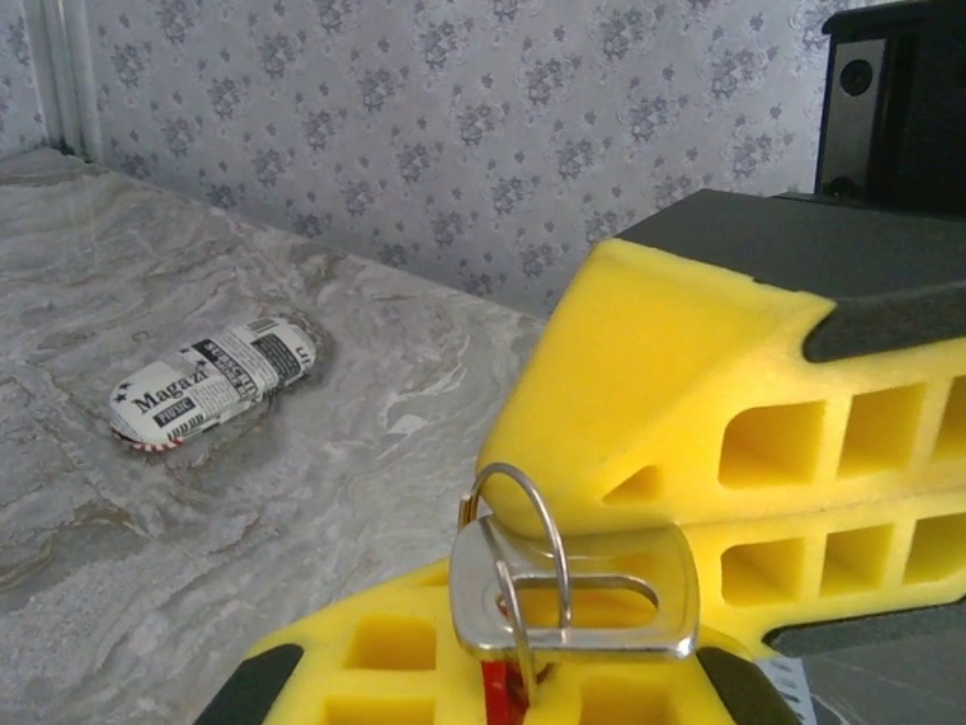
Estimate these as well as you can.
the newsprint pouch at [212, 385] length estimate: 16.3 cm
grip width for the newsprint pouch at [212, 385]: 6.4 cm
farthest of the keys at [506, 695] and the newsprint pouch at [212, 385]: The newsprint pouch
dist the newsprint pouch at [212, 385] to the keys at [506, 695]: 42.1 cm
